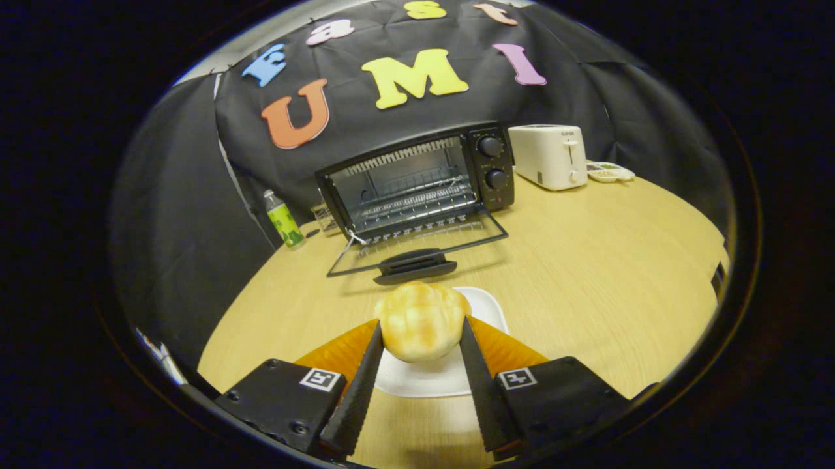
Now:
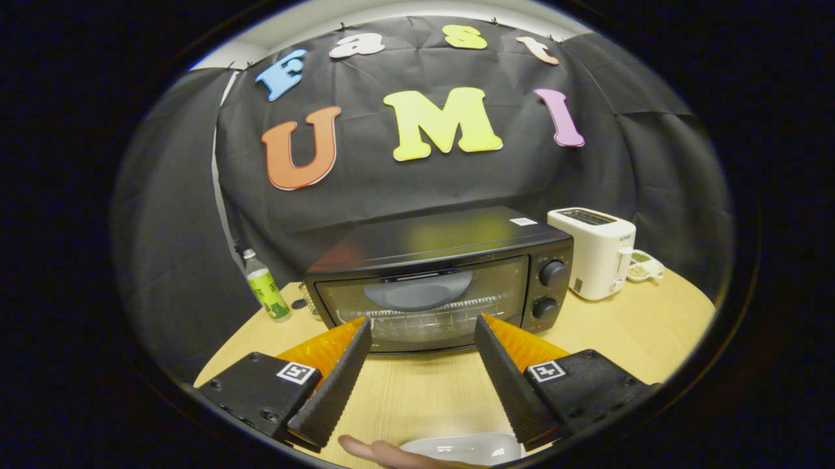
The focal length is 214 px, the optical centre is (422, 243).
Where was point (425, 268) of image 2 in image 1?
[391, 148]
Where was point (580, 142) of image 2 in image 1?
[542, 81]
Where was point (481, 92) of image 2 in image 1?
[445, 51]
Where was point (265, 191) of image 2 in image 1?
[271, 153]
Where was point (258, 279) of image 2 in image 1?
[277, 211]
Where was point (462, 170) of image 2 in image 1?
[436, 109]
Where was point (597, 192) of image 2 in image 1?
[568, 122]
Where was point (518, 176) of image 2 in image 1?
[485, 109]
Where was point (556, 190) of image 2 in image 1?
[524, 119]
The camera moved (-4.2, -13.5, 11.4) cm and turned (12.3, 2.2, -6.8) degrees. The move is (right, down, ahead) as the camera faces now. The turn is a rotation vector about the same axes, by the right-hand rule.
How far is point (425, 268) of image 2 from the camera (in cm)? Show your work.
Same point in image 1: (391, 148)
Lens distortion: too large to triangulate
Depth ≈ 21.1 cm
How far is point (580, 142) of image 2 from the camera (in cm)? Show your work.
Same point in image 1: (542, 81)
Lens distortion: too large to triangulate
Depth ≈ 54.0 cm
